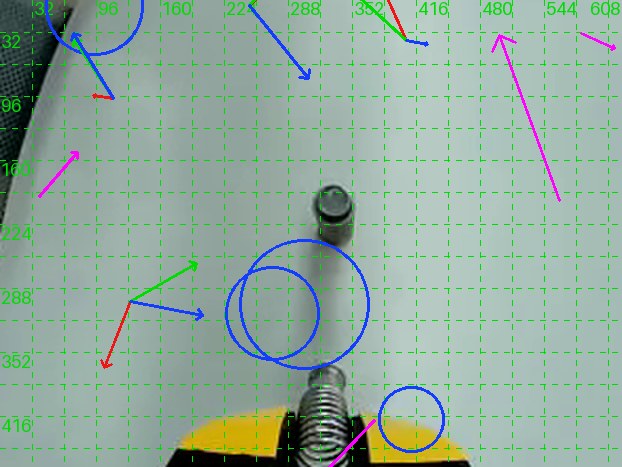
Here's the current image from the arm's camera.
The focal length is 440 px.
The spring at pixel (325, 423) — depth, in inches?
4.1 in.

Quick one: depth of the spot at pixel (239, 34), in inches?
Roughly 9.4 in from the viewpoint.

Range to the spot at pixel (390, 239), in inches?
It's roughly 8.4 in from the lens.

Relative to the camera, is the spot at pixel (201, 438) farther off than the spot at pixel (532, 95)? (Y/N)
N

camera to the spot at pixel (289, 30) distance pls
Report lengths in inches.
9.3 in or so.

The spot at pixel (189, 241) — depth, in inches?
Approximately 8.6 in.

